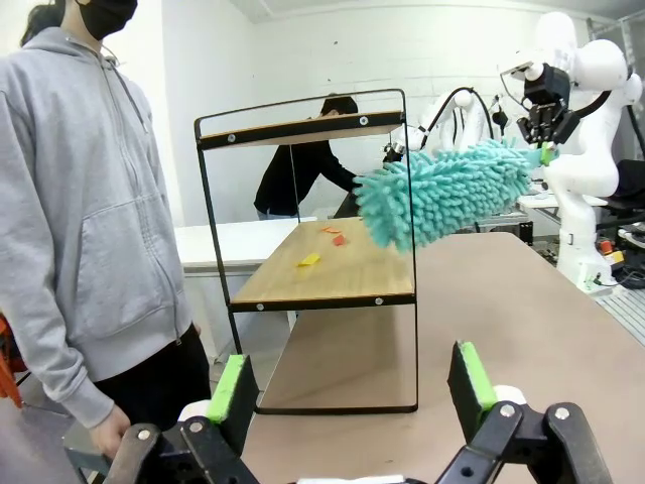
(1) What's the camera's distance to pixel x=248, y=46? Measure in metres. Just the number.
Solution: 3.20
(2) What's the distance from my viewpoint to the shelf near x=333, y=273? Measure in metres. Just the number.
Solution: 0.44
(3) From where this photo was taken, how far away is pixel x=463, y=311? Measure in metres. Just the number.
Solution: 0.64
